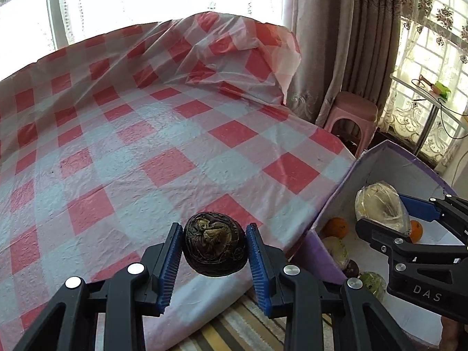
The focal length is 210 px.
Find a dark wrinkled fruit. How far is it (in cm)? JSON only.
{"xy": [214, 248], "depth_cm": 10.5}
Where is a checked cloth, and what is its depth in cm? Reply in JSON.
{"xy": [110, 155], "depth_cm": 29.0}
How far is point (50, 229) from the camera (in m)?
0.197
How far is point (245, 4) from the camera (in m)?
0.682
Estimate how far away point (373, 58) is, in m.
0.949
